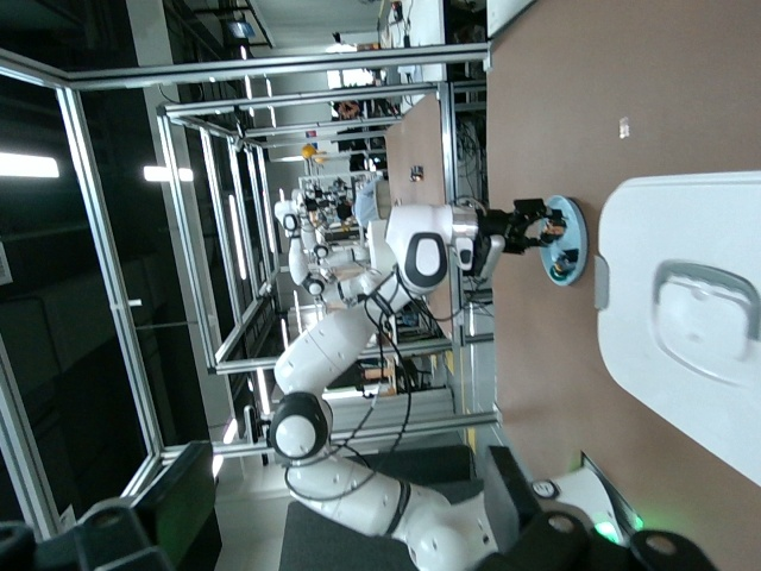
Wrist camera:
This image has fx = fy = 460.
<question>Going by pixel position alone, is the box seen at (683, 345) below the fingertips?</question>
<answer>No.</answer>
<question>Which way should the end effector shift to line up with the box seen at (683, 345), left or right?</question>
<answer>Right, I think.</answer>
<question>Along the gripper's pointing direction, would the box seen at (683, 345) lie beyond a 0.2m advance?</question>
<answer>yes</answer>
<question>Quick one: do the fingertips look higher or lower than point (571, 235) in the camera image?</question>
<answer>In the camera image, the fingertips appear lower than point (571, 235).</answer>
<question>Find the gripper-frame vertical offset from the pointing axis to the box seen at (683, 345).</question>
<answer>It's 0.025m down in the gripper's frame.</answer>
